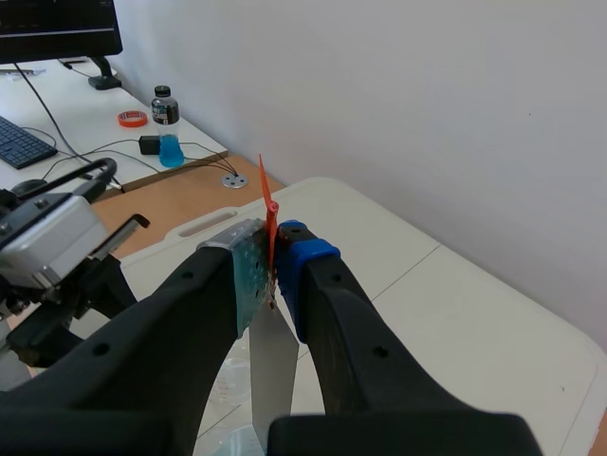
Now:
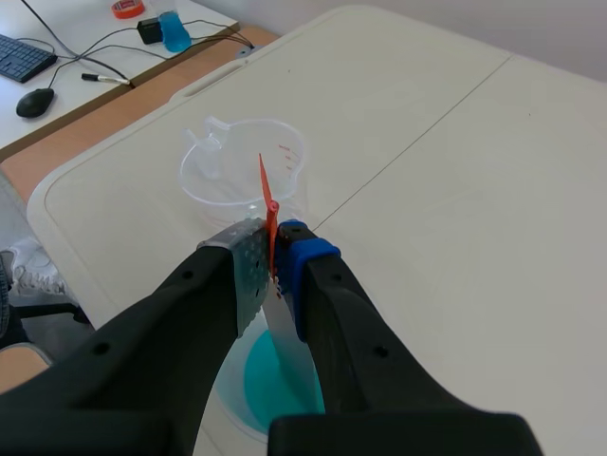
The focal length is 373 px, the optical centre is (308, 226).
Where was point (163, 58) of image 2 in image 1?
[156, 171]
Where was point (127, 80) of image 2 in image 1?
[119, 185]
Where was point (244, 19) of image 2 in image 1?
[232, 148]
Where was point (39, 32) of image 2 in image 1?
[45, 125]
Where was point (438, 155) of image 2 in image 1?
hidden
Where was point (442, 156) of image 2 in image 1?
hidden
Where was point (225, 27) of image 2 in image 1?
[215, 153]
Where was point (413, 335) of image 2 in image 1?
out of view
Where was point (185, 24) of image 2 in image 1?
[181, 143]
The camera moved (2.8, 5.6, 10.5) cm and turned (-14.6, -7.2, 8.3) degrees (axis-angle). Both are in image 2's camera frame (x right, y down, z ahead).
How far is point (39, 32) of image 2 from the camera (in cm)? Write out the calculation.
Match in image 1: (45, 125)
Lens distortion: small
With the camera's turn undone = (45, 125) rotated by (14.6, 7.2, -8.3) degrees = (72, 65)
Parallax in x = 72 - 39 = 33 px
Pixels from centre = 72 - 308 = -236 px
Depth = (focal length * move right - pixels from centre * move ahead) / parallax = (373 * 2.8 - (-236) * 10.5) / 33 = (1044.4 - (-2478)) / 33 = 3522.4 / 33 = 106.7 cm
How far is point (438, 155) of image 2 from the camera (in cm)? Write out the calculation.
Match in image 1: hidden, so can't triangulate
Depth by eye ≈ 37.6 cm
